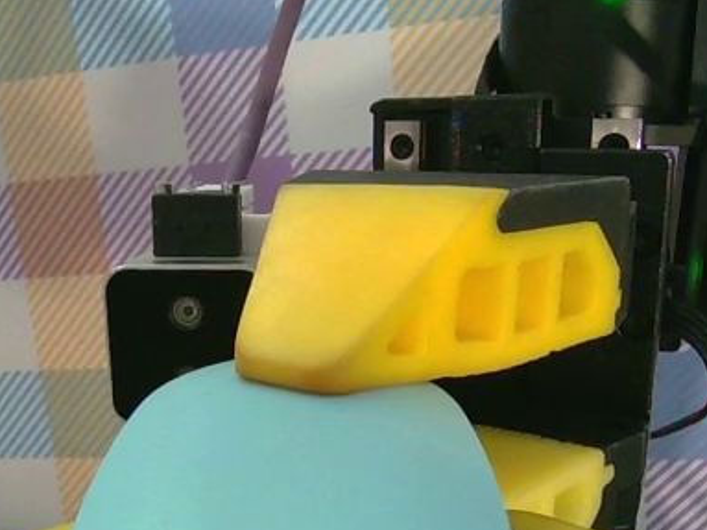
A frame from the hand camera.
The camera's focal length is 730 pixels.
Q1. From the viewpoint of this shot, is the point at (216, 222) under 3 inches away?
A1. No.

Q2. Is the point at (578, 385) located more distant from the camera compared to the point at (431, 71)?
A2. No.

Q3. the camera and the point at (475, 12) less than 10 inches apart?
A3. No.

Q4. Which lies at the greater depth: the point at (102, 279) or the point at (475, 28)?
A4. The point at (102, 279), I'd say.

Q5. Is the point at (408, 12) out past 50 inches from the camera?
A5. No.

